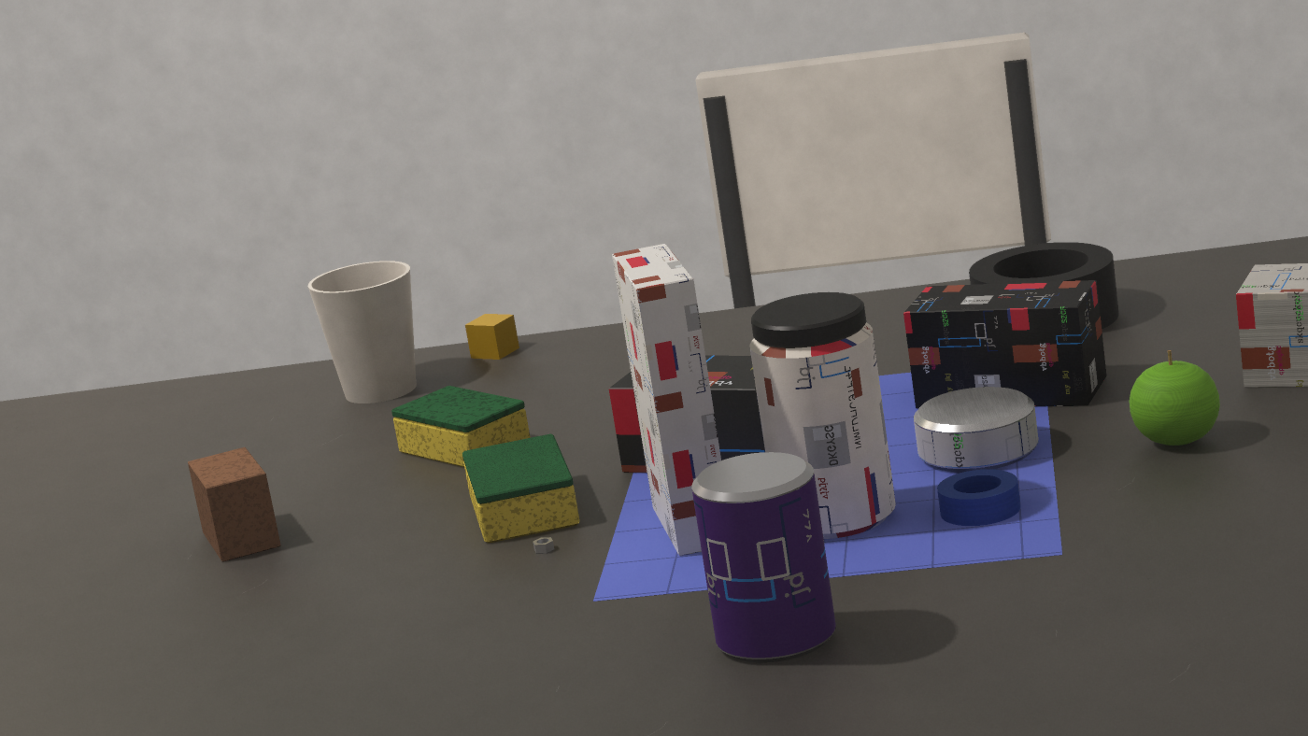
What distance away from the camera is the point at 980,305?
1.98 meters

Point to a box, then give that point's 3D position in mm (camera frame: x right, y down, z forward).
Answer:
(668, 383), at (9, 10, 1769)

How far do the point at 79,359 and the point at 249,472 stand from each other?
3043mm

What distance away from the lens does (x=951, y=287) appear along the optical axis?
6.666ft

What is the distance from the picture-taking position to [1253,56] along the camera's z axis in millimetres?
4444

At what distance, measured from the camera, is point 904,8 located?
4489 millimetres

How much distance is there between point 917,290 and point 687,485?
1.869ft

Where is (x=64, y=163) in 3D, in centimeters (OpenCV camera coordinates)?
(-103.9, -36.0, 475.9)

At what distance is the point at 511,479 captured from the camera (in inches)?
74.54

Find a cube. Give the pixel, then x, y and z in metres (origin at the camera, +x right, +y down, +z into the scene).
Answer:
[491,336], at (-0.138, -0.027, 2.290)

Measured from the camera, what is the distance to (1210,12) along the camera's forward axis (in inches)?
174.38

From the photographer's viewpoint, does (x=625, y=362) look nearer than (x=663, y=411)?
No

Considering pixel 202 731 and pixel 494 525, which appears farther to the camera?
pixel 494 525

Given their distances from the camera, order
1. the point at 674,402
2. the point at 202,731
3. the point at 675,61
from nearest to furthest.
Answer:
1. the point at 202,731
2. the point at 674,402
3. the point at 675,61

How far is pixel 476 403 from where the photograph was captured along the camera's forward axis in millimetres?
2071

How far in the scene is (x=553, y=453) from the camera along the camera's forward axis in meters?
1.93

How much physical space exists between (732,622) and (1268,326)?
531 millimetres

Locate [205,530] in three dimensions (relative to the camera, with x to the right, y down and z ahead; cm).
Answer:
(-32.9, 11.9, 197.5)

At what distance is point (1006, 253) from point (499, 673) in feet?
2.34
